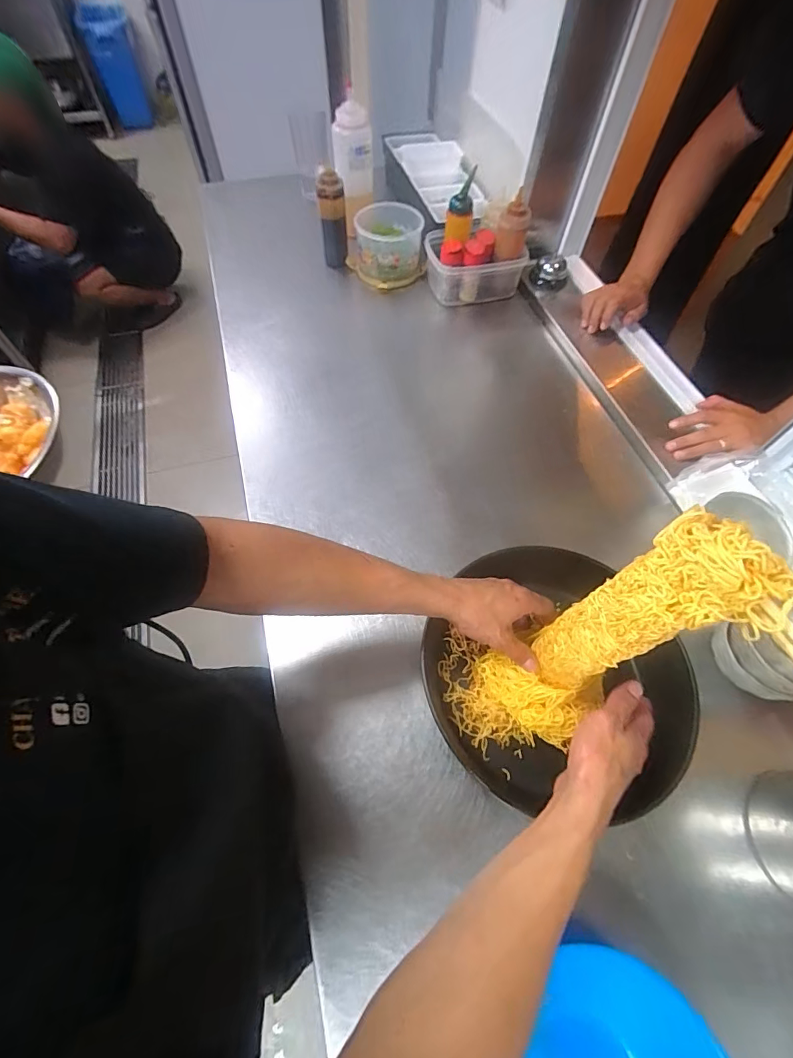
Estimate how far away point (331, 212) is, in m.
0.90
